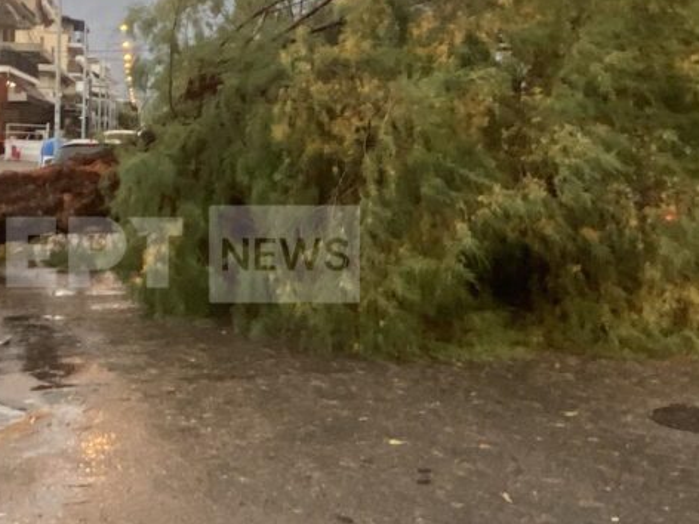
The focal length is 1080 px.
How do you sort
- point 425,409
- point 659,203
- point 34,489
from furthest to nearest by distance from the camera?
point 659,203 > point 425,409 > point 34,489

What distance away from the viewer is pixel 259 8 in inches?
324

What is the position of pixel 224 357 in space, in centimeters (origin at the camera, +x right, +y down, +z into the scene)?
(-88, 66, 767)

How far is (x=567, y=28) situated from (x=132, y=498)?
475cm

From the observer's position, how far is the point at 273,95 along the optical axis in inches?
315

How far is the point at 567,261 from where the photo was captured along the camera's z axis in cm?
796

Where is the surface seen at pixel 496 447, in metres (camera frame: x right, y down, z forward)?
(0.75, 0.94, 5.61)

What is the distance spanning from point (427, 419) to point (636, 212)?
238cm

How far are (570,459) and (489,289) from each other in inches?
116

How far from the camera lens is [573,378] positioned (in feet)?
23.6

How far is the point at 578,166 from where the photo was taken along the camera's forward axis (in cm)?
721

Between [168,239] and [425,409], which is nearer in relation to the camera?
[425,409]

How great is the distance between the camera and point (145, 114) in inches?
351

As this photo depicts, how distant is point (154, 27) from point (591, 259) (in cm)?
392

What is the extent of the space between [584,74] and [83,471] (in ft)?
14.4

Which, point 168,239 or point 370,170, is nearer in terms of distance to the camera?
point 370,170

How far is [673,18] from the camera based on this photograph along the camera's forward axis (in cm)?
784

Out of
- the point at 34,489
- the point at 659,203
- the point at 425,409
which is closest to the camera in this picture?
the point at 34,489

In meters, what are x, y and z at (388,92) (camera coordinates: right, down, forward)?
(0.27, -1.17, 7.32)

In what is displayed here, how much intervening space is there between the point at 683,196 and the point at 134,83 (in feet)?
15.0

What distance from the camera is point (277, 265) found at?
812cm

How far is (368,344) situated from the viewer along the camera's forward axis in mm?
7654
